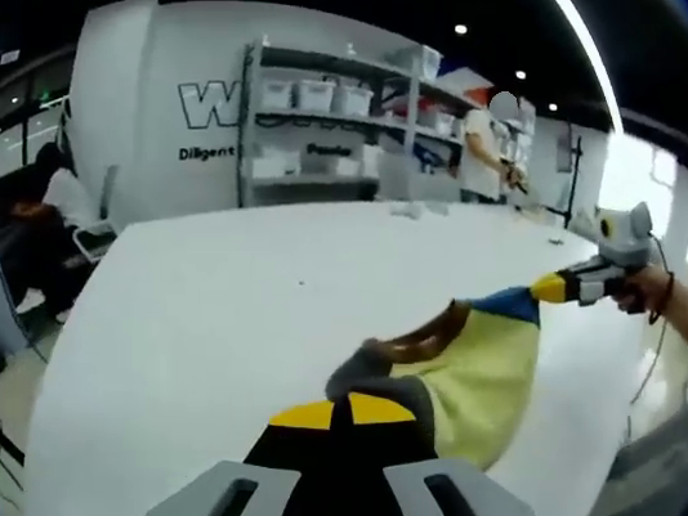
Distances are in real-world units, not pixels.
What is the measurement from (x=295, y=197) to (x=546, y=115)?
206.64 inches

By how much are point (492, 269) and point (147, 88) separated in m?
2.761

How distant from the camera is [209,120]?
2048 mm

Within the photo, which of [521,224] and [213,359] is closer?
[213,359]

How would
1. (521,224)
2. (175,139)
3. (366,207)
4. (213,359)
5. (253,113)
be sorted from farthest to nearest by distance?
(175,139) → (253,113) → (521,224) → (366,207) → (213,359)

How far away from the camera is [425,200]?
147.2cm

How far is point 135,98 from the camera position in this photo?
145.5 cm

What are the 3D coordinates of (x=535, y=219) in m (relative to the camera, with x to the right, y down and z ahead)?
(1.249, -0.267, 1.458)

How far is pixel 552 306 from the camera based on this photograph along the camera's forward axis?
0.500m

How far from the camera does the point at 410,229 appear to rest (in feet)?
2.961

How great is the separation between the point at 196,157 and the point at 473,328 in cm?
258.3

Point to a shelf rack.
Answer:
(331, 117)

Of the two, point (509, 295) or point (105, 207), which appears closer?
point (509, 295)

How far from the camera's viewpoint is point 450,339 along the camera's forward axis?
0.841ft

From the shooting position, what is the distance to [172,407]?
0.228m

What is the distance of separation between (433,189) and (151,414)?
1.597 metres

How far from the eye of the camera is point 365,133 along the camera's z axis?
2904 mm

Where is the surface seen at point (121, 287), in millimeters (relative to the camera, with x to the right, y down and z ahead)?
(-453, 54, 421)
